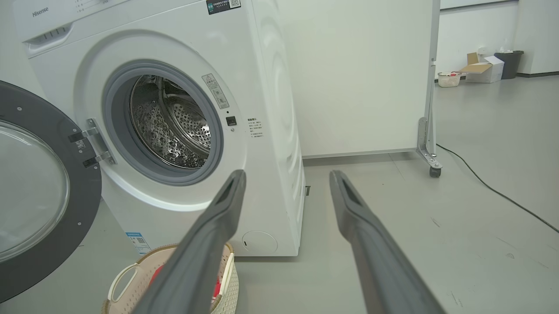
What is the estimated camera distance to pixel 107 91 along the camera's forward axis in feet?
1.74

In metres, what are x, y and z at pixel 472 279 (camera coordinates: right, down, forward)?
(0.512, 0.278, 0.525)

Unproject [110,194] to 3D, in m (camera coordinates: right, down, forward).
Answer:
(-0.519, 0.068, 0.665)

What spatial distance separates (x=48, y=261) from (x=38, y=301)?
0.46 m

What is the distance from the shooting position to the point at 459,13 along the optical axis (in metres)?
2.66

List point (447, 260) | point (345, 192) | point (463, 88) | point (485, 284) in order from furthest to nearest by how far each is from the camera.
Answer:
point (463, 88) > point (447, 260) > point (485, 284) > point (345, 192)

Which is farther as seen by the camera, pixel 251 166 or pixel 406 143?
pixel 406 143

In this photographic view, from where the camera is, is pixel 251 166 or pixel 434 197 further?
pixel 434 197

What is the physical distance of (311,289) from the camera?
0.60 metres

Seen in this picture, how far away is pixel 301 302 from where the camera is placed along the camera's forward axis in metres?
0.57

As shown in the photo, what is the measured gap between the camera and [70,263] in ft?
2.82

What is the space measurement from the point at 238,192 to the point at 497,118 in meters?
2.10

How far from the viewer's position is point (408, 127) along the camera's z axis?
1.04 meters

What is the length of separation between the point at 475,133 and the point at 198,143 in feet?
5.25

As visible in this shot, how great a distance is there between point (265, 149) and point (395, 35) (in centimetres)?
83.6

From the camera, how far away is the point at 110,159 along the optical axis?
2.029 feet

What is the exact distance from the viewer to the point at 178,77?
48.2 cm

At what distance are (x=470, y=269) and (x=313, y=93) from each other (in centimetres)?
89.2

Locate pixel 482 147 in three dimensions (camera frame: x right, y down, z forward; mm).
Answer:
(1117, -140, 1098)

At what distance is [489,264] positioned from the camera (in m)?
0.55

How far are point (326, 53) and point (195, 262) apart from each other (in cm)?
109.3

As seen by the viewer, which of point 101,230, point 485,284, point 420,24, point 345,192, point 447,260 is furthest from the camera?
point 101,230

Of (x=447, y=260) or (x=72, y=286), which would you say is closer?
(x=447, y=260)
